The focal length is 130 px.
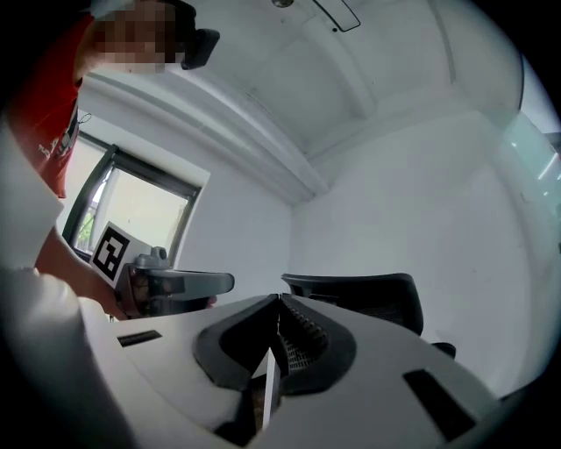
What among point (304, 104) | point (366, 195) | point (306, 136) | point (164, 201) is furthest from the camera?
point (306, 136)

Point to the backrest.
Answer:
[359,296]

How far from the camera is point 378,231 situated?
98.9 cm

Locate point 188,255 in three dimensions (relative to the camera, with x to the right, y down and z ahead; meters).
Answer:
(-0.629, 0.211, 0.780)

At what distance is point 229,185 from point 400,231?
1517mm

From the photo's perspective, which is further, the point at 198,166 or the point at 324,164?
the point at 324,164

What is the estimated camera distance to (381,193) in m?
1.055

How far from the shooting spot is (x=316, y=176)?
53.90 inches

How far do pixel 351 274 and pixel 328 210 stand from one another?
0.711 meters

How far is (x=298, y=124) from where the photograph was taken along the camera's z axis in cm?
192.4

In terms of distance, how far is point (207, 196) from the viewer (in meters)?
0.959

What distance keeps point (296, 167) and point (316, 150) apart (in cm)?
106.7

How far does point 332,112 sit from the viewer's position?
167.7 cm

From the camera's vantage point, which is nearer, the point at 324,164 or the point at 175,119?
the point at 175,119

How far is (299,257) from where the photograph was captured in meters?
1.458

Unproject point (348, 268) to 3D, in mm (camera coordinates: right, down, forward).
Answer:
(597, 391, 1062)

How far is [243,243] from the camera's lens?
112.8 centimetres

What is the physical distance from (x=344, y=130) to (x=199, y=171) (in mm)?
2108
